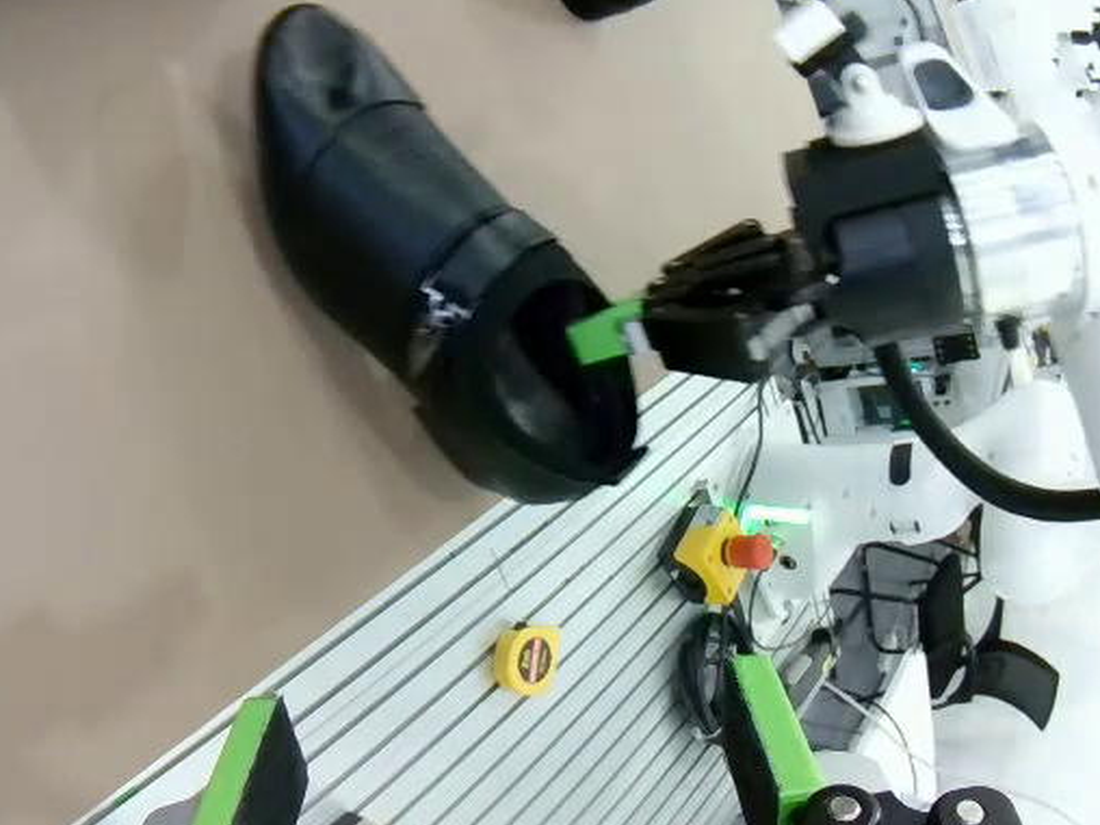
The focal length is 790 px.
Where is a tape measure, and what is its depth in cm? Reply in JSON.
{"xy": [525, 657], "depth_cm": 64.4}
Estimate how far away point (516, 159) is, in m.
0.49
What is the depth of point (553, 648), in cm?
66.2
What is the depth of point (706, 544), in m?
0.77
